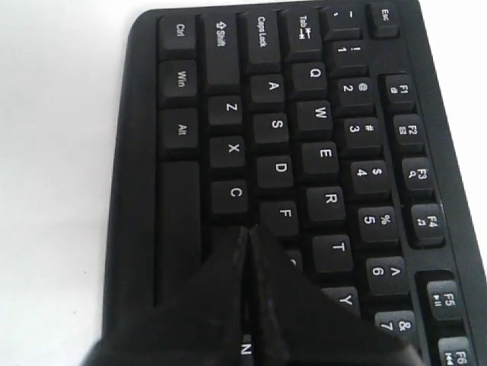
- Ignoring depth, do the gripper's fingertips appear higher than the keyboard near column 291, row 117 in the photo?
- No.
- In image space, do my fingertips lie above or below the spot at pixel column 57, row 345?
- In the picture, the fingertips are above the spot at pixel column 57, row 345.
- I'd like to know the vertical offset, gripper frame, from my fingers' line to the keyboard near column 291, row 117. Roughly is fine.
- Approximately 4 cm up.
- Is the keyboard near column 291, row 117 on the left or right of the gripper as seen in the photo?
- Right, I think.
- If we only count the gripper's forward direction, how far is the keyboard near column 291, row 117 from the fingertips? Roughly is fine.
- Around 6 cm to go.
